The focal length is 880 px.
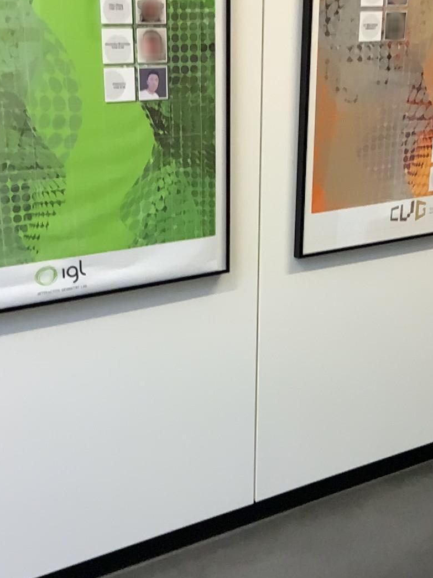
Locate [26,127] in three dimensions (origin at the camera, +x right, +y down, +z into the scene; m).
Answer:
(-0.42, -0.36, 1.97)

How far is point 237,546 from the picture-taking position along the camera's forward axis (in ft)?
8.50

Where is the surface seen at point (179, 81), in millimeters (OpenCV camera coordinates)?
(-88, -497, 2126)

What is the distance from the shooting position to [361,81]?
2381 millimetres

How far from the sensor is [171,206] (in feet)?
7.26

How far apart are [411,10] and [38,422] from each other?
1479mm

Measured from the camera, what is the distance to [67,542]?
239 centimetres

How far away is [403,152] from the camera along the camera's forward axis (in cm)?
253

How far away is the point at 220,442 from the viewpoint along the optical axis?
2.55 m

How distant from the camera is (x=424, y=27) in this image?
8.00ft

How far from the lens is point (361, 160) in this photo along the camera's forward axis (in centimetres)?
246

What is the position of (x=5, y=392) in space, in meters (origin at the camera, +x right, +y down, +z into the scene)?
(-0.51, 0.25, 2.17)

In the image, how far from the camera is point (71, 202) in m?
2.08

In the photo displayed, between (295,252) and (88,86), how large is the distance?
770 millimetres

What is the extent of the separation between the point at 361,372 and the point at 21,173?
1.27 m
